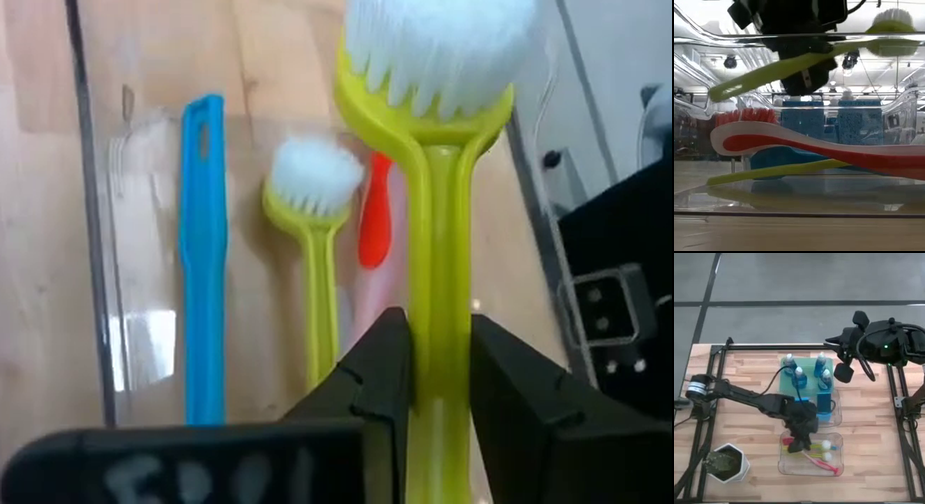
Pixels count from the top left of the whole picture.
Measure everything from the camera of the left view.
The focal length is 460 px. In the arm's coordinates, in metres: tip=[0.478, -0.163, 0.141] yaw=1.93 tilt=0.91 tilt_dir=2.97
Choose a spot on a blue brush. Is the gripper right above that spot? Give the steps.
Blue brush: at (201, 262)
Going straight down, the gripper lands at: (279, 385)
Gap right in the image ≈ -0.043 m
Gap up in the image ≈ 0.042 m
Image right, in the arm's axes = (cos(yaw), sin(yaw)) = (cos(1.93), sin(1.93)) = (-0.352, 0.936)
Image up, in the arm's axes = (-sin(yaw), cos(yaw)) = (-0.936, -0.352)
Move = gap right × image right + gap up × image up = -0.043 × (-0.352, 0.936) + 0.042 × (-0.936, -0.352) = (-0.024, -0.055) m
Target = tip + move = (0.478, -0.163) + (-0.024, -0.055) = (0.454, -0.218) m
Length of the move = √((-0.024)² + (-0.055)²) = 0.060 m
Lined up (within 0.02 m)? 0.060 ≥ 0.02, so no
